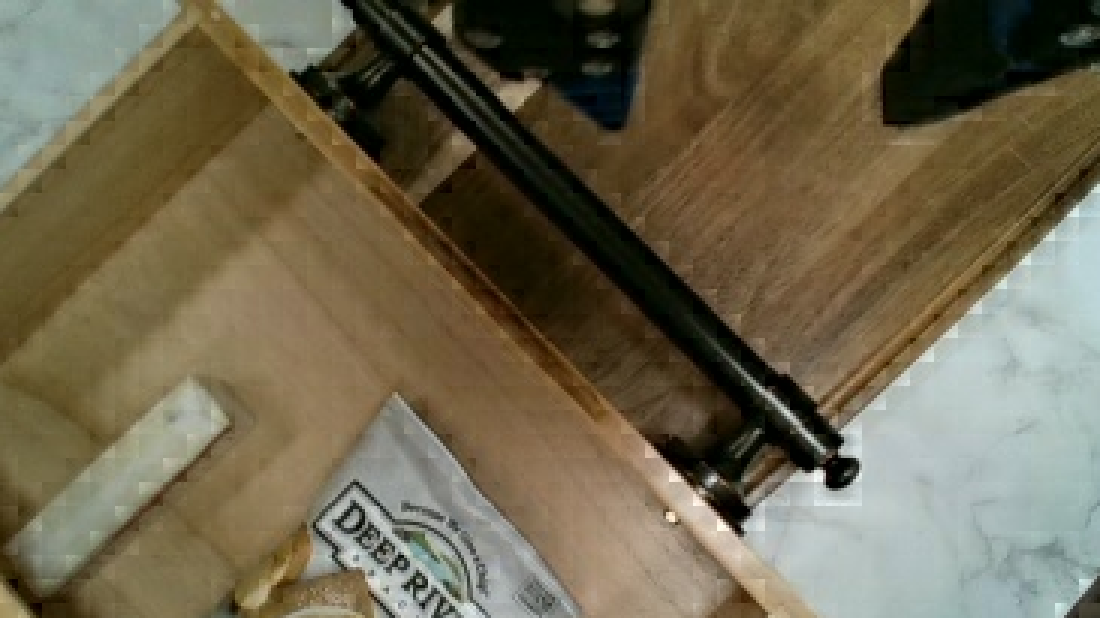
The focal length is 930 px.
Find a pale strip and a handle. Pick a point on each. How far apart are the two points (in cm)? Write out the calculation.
Pale strip: at (119, 483), depth ≈ 40.9 cm
Handle: at (601, 242), depth ≈ 39.1 cm
Gap in the image plane ≈ 23.5 cm
Depth gap = 40.9 - 39.1 = 1.8 cm
Distance = √(gap in the image plane² + depth gap²) = √(23.5² + 1.8²) = 23.6 cm
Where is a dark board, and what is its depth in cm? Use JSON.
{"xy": [857, 197], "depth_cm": 45.3}
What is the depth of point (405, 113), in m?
0.473
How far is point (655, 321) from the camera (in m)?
0.390
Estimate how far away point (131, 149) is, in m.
0.414
